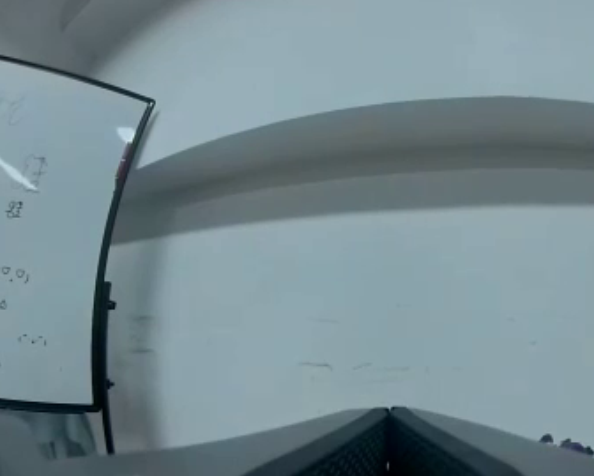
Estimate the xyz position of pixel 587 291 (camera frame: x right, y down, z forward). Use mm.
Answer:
(557, 88, 309)

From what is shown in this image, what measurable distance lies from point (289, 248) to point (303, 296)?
123 millimetres

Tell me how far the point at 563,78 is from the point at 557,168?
205mm

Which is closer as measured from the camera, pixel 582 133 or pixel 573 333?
pixel 573 333

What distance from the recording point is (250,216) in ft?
2.46

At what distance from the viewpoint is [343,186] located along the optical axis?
643 mm

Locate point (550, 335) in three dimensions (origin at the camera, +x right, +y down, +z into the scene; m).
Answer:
(0.466, 0.177, 0.326)

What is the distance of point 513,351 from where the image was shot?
1.163 ft

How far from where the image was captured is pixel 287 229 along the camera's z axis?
0.68m

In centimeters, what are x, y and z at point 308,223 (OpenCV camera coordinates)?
(2.7, -3.4, 65.6)

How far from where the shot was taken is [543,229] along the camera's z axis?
0.39 m

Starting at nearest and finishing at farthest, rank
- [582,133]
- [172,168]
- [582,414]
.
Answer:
[582,414] → [582,133] → [172,168]

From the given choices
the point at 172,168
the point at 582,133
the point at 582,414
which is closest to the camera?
the point at 582,414

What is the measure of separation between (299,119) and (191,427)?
814 mm

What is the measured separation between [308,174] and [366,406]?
0.57 m

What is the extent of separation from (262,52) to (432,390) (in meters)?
0.95

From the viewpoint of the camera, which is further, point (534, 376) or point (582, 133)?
point (582, 133)

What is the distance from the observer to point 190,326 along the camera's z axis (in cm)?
74.3

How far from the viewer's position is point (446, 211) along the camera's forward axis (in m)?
0.51

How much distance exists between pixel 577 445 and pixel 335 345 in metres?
0.48

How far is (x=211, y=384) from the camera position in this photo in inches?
25.80

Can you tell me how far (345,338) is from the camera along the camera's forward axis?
52.5 centimetres

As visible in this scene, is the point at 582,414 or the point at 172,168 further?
the point at 172,168
